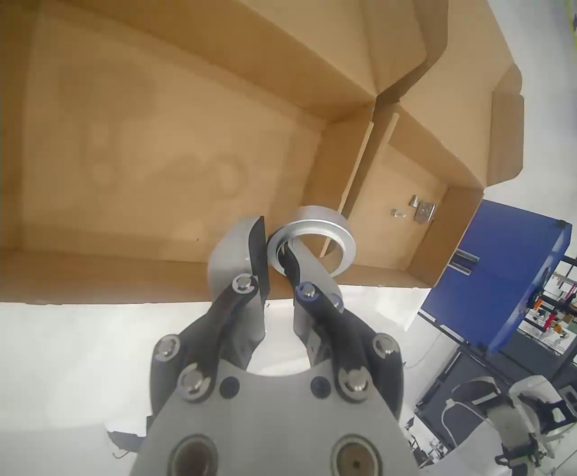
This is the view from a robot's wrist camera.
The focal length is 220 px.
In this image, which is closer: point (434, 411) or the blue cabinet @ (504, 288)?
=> The blue cabinet @ (504, 288).
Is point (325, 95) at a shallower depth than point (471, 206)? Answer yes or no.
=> Yes.
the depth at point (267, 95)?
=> ~22.1 cm.
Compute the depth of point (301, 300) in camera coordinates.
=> ~8.9 cm.
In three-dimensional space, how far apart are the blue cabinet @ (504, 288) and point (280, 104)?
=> ~120.0 cm.
